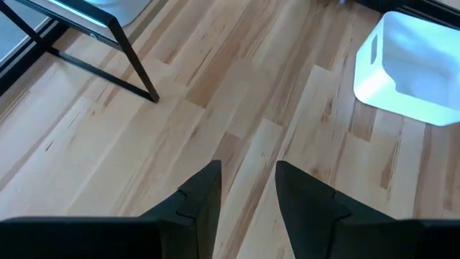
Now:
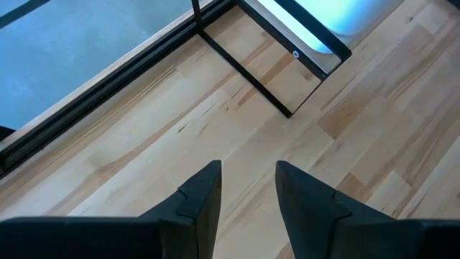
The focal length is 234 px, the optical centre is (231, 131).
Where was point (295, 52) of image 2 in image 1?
[91, 35]
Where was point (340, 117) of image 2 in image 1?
[206, 87]
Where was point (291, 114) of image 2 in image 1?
[158, 98]
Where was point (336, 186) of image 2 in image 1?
[216, 148]
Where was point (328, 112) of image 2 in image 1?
[194, 86]
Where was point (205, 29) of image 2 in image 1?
[53, 45]
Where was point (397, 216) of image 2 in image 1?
[277, 155]
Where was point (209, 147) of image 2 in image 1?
[83, 154]
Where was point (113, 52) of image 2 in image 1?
hidden
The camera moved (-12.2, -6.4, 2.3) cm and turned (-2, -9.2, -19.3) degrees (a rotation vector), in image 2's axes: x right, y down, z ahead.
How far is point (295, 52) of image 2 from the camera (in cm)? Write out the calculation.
In image 1: (91, 35)
Lens distortion: small
Without the rotation = (91, 35) rotated by (2, 9.2, 19.3) degrees = (173, -1)
Parallax in x = 173 - 295 = -122 px
Pixels from centre = 173 - 231 = -58 px
Depth = (focal length × move right - pixels from centre × move ahead) / parallax = (234 × (-12.2) - (-58) × 2.3) / (-122) = (-2854.8 - (-133.4)) / (-122) = -2721.4 / (-122) = 22.3 cm
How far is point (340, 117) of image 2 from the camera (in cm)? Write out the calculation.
In image 1: (206, 87)
Lens distortion: small
Without the rotation = (206, 87) rotated by (2, 9.2, 19.3) degrees = (260, 79)
Parallax in x = 260 - 340 = -80 px
Pixels from centre = 260 - 231 = 29 px
Depth = (focal length × move right - pixels from centre × move ahead) / parallax = (234 × (-12.2) - 29 × 2.3) / (-80) = (-2854.8 - 66.7) / (-80) = -2921.5 / (-80) = 36.5 cm
